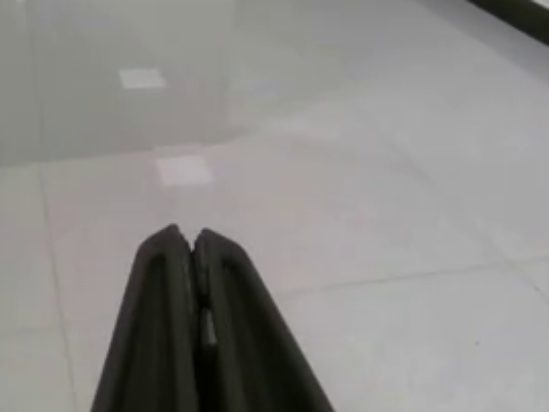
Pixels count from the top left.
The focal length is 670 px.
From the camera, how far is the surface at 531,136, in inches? about 60.7 in
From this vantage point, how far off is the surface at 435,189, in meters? about 1.364 m
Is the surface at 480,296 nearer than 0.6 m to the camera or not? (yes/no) no
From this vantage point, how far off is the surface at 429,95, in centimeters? about 165.3 cm
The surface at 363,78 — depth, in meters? about 1.700 m
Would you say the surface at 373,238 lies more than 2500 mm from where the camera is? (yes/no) no
